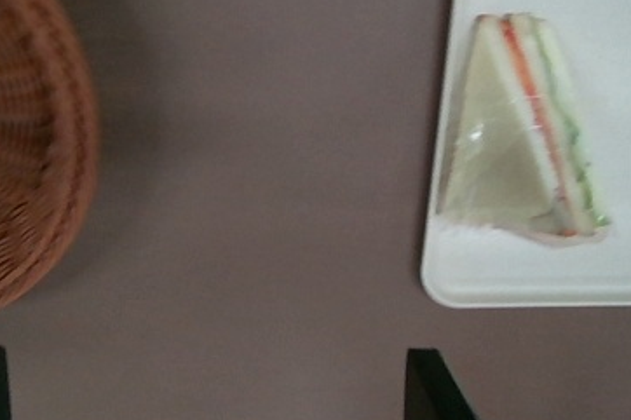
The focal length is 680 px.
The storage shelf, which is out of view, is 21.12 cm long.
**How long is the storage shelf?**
The storage shelf is 21.12 cm long.

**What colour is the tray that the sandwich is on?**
The tray is white.

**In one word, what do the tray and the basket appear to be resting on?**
Table

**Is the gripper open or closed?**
It is open.

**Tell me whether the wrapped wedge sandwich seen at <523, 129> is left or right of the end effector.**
Right

